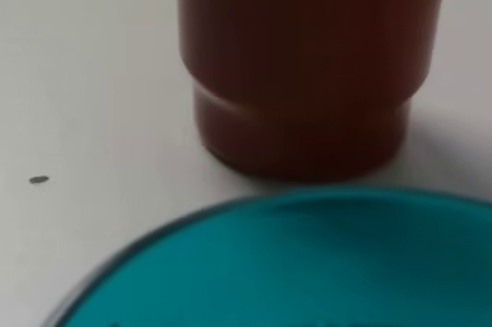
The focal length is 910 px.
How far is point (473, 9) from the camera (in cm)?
37.6
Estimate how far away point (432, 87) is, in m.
0.327
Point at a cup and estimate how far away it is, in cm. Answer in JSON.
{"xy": [308, 26], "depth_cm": 24.1}
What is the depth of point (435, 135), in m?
0.305
